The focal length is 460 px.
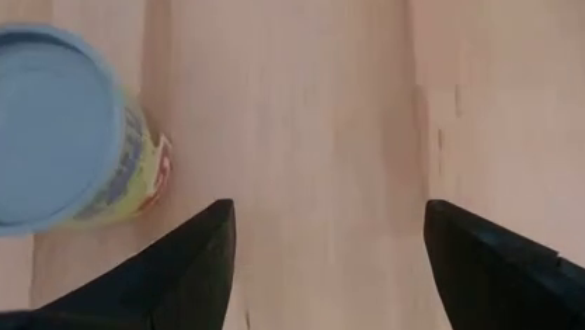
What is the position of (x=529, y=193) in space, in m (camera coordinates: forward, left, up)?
(0.229, -0.120, -0.014)

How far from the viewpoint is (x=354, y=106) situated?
0.747ft

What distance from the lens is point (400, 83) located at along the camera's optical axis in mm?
231

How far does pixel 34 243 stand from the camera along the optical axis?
20.9 centimetres

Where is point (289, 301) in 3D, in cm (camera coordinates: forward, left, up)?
(21.4, 0.1, -6.3)

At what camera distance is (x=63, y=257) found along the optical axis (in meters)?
0.21

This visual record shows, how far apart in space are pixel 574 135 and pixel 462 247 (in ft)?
0.62

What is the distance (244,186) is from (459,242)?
0.465ft

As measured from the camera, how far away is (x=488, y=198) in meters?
0.23

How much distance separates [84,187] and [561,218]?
220 millimetres

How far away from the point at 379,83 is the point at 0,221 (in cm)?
17.2

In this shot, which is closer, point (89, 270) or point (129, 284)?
point (129, 284)

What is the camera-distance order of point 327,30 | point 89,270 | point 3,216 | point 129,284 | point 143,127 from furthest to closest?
point 327,30 > point 89,270 > point 143,127 > point 3,216 > point 129,284

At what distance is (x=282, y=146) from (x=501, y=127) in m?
0.11

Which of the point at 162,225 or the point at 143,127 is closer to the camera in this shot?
the point at 143,127

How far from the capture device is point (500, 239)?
82 mm

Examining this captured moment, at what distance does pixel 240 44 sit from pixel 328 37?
0.05m

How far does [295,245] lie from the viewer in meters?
0.22

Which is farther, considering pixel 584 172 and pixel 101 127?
pixel 584 172

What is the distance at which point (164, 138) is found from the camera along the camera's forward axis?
0.20 metres

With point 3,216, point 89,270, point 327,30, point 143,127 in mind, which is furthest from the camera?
point 327,30

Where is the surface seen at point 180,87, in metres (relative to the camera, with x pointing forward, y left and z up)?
(0.222, 0.055, 0.038)

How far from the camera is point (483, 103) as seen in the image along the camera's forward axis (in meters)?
0.23
